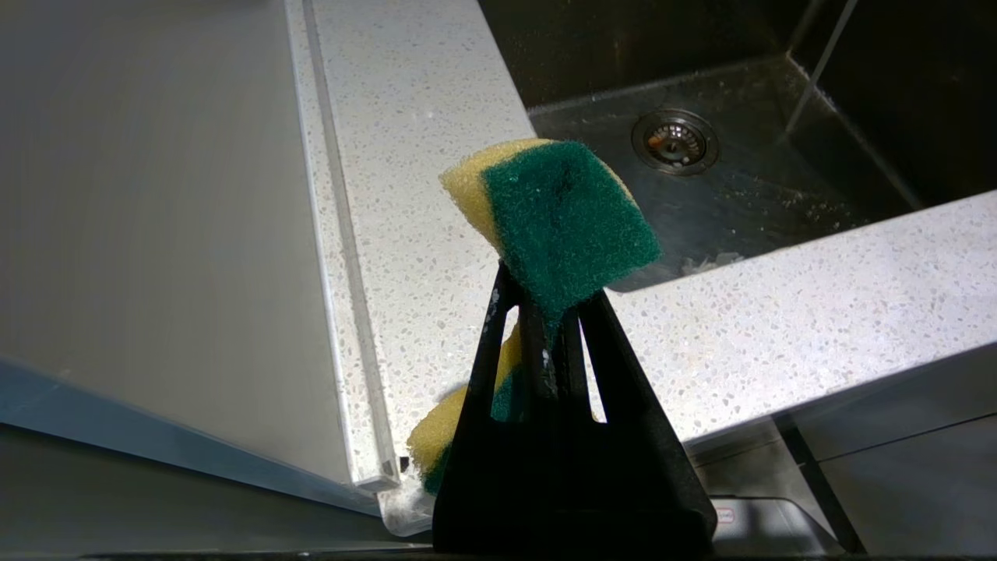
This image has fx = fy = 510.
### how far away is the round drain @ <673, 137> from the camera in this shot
Its depth is about 703 mm.

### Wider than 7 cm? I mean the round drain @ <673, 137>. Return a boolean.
true

